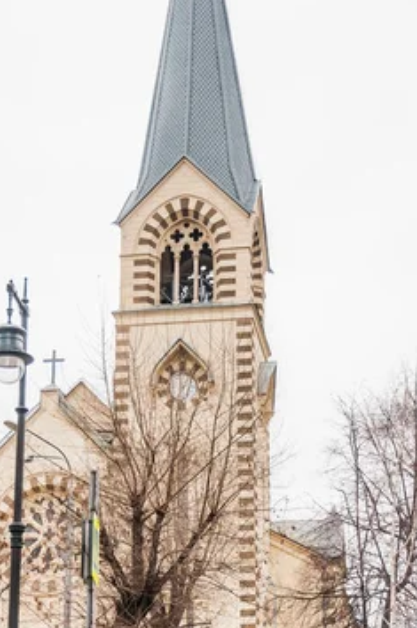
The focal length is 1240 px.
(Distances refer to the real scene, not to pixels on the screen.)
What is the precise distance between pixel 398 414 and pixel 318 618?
7682 mm

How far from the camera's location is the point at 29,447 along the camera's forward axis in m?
35.2

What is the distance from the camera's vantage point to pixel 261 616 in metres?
35.0

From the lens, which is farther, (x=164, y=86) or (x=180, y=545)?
(x=164, y=86)

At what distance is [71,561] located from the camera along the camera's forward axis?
30.0 meters

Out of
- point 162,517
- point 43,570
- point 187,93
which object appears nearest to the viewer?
point 162,517

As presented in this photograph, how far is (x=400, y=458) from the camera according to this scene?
3671 centimetres

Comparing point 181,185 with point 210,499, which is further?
point 181,185

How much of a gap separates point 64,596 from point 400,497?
11.9 m

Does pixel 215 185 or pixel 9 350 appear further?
pixel 215 185

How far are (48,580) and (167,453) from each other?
390 inches

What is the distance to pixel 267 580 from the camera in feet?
121

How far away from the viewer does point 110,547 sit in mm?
22555

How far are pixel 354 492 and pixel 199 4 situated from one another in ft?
59.3

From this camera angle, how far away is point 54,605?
109 feet

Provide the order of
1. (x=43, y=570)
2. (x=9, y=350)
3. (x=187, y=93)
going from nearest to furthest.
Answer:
(x=9, y=350), (x=43, y=570), (x=187, y=93)

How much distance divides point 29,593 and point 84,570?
18567mm

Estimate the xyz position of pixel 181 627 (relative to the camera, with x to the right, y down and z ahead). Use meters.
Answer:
(-0.50, 5.92, 23.50)

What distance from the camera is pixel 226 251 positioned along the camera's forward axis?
37785 mm

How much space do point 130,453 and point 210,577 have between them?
12.0 feet

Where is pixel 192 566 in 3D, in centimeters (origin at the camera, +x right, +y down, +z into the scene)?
(-30, 481, 2365)

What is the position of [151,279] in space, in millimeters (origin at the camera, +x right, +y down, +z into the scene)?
(-1733, -1056, 37916)

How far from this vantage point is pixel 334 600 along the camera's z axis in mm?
37824
